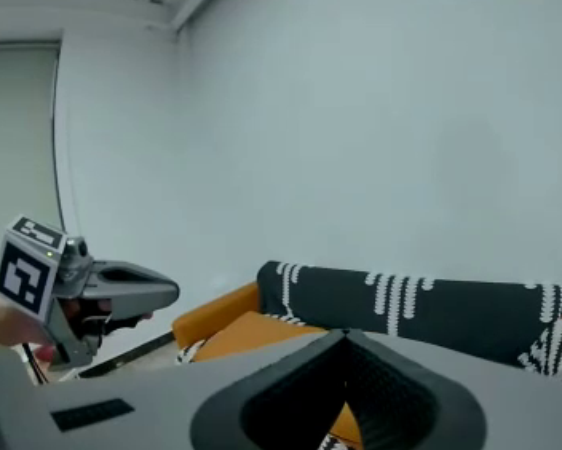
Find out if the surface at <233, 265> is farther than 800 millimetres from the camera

yes

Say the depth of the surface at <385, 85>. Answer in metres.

It's 0.823 metres away.

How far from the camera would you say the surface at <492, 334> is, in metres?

I'd say 0.603 metres.

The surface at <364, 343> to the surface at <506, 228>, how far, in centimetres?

Around 88.4 centimetres, point to point.

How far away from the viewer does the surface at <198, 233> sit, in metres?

The depth is 2.099 metres.

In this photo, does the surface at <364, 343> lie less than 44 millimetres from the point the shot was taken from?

no

